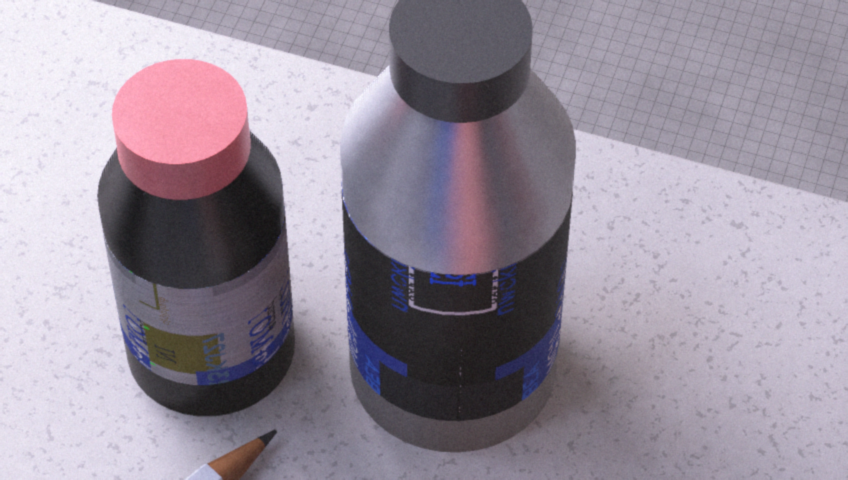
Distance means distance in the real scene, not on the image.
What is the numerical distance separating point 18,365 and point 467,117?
163 millimetres

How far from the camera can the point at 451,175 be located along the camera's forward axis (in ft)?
1.60

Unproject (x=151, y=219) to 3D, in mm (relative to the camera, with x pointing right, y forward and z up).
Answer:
(-61, 515, 5)

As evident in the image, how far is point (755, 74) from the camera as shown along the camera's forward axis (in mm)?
1478

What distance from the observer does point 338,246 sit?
1.979 ft

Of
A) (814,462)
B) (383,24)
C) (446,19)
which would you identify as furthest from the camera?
(383,24)

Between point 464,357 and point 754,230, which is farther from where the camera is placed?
point 754,230

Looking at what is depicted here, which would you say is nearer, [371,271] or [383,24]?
[371,271]

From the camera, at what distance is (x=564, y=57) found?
4.875 ft

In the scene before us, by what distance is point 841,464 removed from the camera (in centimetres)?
56.5

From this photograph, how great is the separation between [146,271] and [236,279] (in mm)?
21

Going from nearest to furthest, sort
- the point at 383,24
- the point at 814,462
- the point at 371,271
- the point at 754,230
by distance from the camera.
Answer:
the point at 371,271 < the point at 814,462 < the point at 754,230 < the point at 383,24

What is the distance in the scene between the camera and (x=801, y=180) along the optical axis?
56.21 inches

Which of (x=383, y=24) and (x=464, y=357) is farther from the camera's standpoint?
(x=383, y=24)

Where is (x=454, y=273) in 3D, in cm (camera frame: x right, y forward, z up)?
(0.7, 50.4, -0.7)

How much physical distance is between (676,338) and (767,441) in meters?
0.04

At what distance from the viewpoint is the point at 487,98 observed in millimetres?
474

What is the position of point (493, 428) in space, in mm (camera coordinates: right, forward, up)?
(17, 561, -46)

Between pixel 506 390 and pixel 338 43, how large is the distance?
961 millimetres

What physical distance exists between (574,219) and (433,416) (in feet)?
0.27

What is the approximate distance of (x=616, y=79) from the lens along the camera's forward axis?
147.5 centimetres

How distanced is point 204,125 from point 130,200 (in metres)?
0.03

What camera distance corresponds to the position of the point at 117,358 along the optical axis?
0.58 metres
